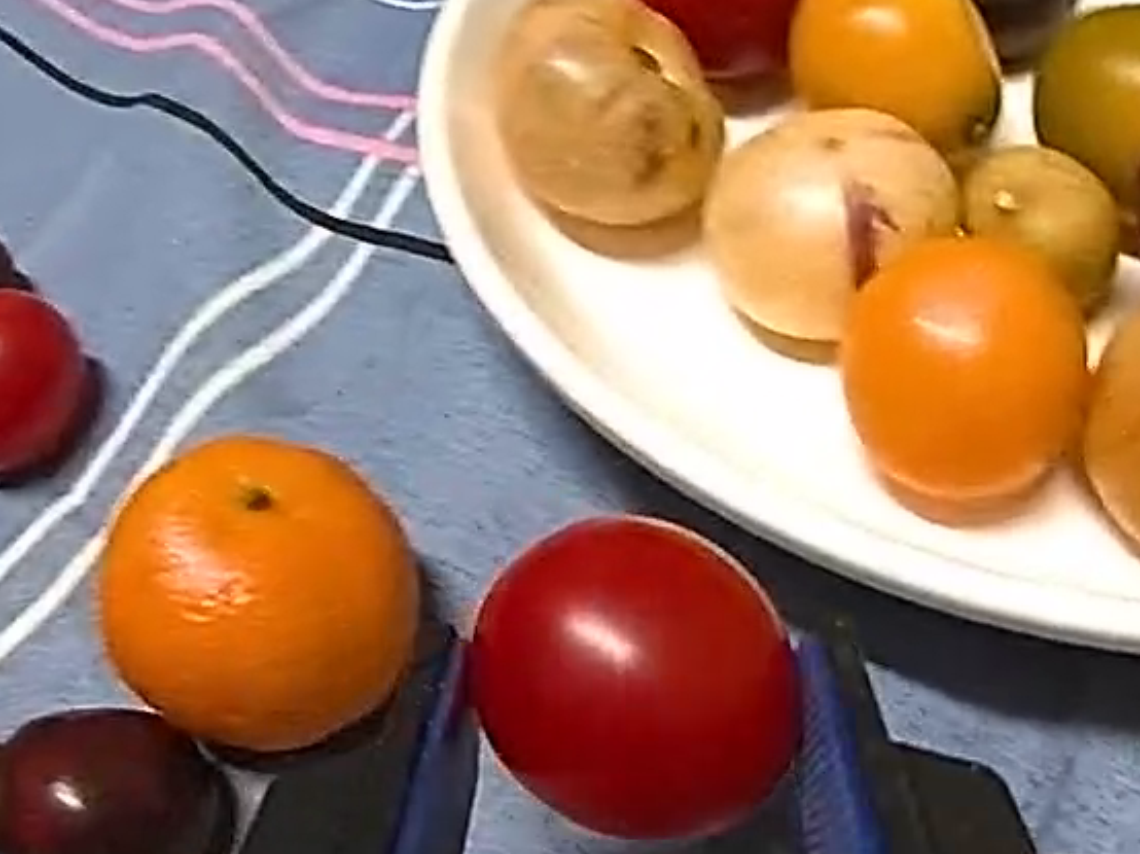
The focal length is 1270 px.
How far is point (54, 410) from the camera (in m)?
0.21
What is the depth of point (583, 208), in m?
0.21
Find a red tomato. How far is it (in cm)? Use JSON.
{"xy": [636, 675], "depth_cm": 10.9}
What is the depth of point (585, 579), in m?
0.12
